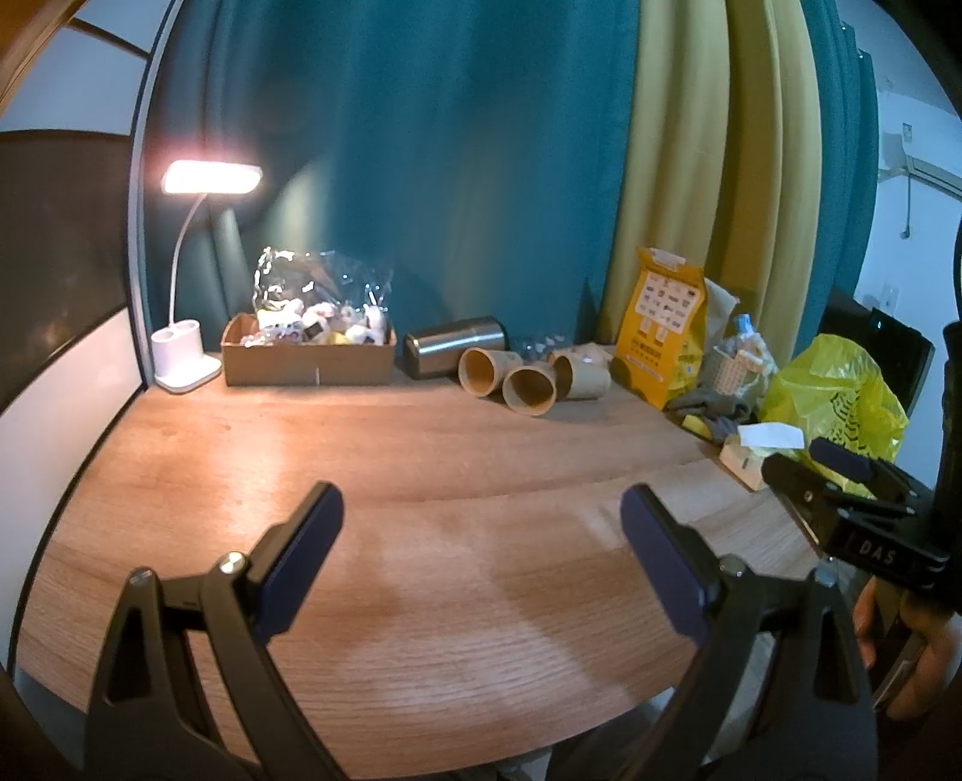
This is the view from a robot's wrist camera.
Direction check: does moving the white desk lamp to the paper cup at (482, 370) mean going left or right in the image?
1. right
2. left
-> 1
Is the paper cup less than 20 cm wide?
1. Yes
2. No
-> 1
